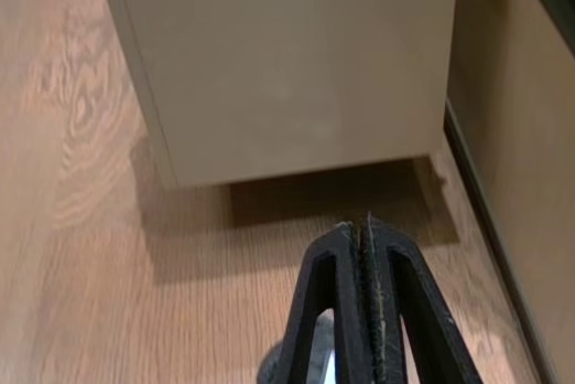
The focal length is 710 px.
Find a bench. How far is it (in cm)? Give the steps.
Position in the image: (279, 63)
Opposite edges: (123, 52), (454, 6)
Size in pixels = sqrt((454 - 123)^2 + (52 - 6)^2) = 334 px
Real size ≈ 37.0 cm
Depth = focal length * real size / size in pixels = 710 * 37.0 / 334 = 78.7 cm
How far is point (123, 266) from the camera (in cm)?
99.7
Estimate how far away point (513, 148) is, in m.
0.82
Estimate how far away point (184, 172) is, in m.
0.92
